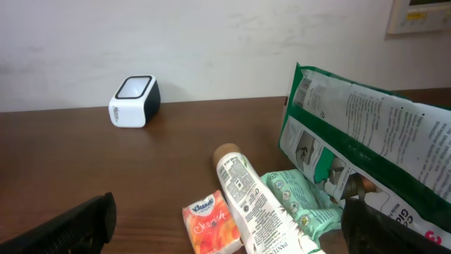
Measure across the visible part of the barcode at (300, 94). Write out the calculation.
True size: about 3.6 cm
Edge pixels: (297, 104), (306, 78)
Apparent size = sqrt((306 - 297)^2 + (104 - 78)^2) = 28 px
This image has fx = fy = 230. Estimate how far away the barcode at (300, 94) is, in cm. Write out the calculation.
Depth = focal length * true size / apparent size = 230 * 3.6 / 28 = 29.6 cm
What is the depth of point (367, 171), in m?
0.19
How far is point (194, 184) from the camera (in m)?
0.35
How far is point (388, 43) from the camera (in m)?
0.53
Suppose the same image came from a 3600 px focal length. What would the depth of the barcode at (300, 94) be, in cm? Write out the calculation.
Depth = focal length * true size / apparent size = 3600 * 3.6 / 28 = 462.9 cm
